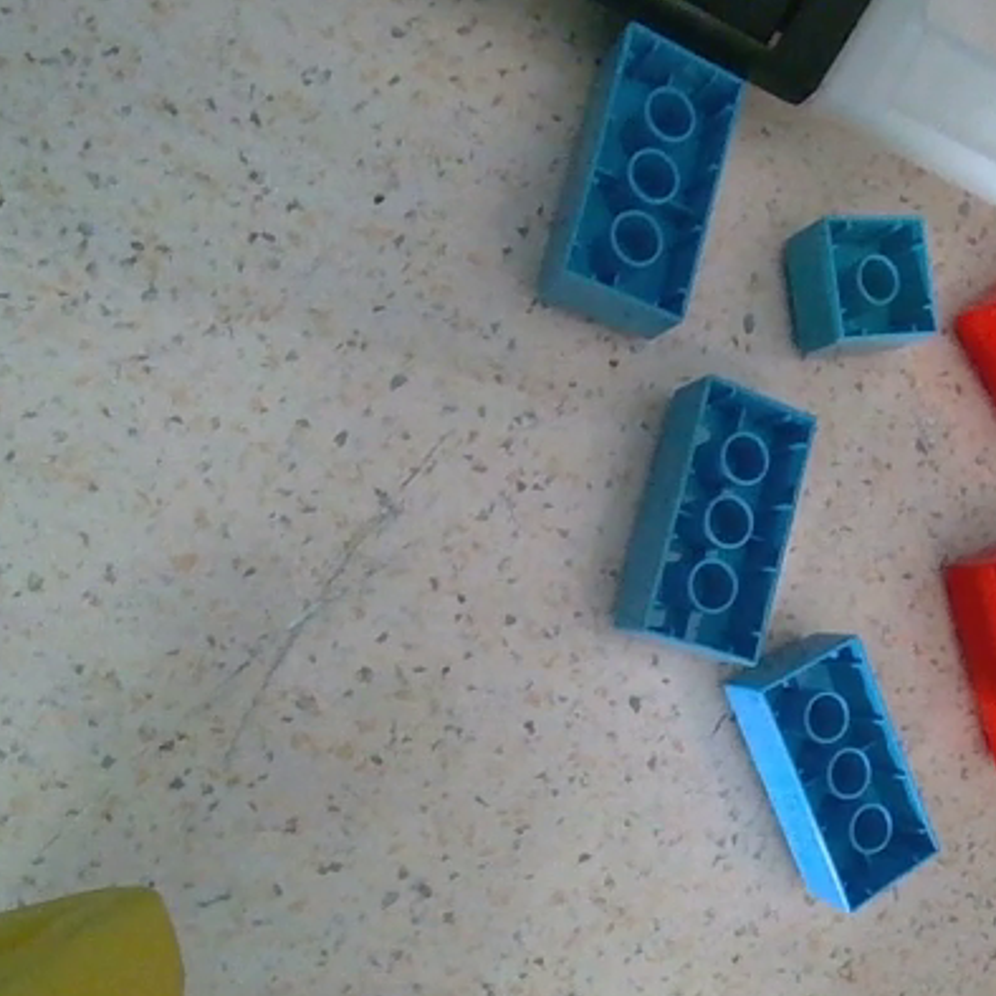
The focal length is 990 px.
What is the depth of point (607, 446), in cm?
24.8
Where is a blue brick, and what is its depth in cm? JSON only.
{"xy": [653, 145], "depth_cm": 23.0}
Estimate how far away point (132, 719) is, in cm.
20.5
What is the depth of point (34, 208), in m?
0.199
